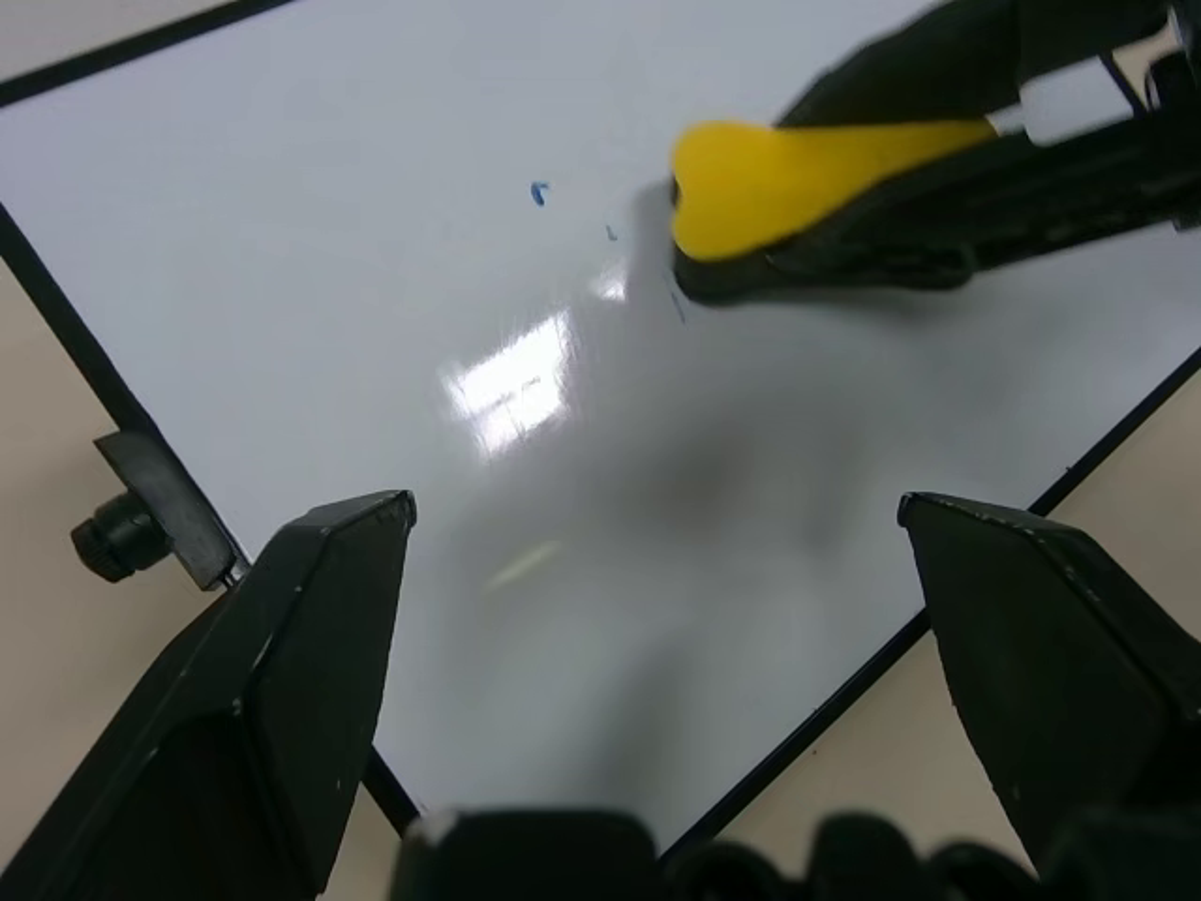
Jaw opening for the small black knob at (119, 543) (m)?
About 0.013 meters.
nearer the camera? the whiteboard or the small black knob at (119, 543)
The small black knob.
